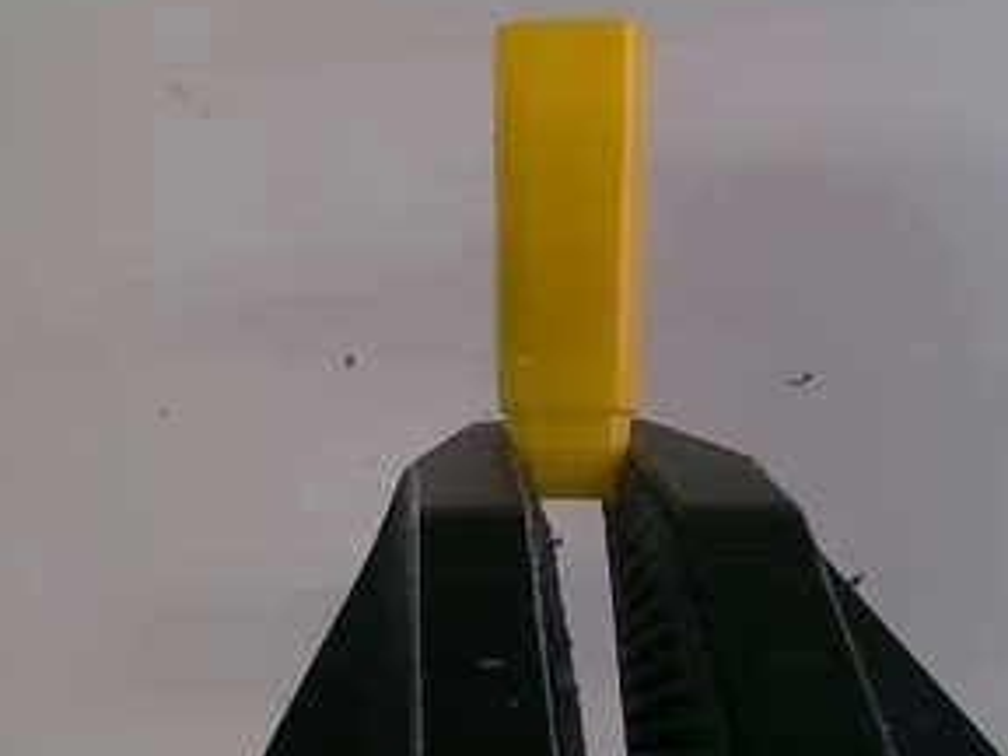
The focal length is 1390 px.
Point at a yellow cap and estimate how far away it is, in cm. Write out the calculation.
Position in the image: (568, 75)
Edges: (568, 22), (568, 495)
Span in the image = 495 - 22 = 473 px
Real span: about 3.3 cm
Distance = focal length * real span / span in the image = 1390 * 3.3 / 473 = 9.7 cm
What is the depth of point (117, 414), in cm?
17.9
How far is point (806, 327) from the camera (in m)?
0.194
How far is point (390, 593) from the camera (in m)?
0.077
